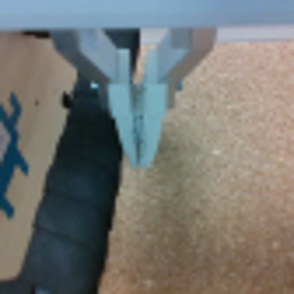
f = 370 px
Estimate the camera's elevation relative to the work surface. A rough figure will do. about 28 cm
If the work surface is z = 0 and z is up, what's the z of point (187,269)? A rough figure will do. about 0 cm
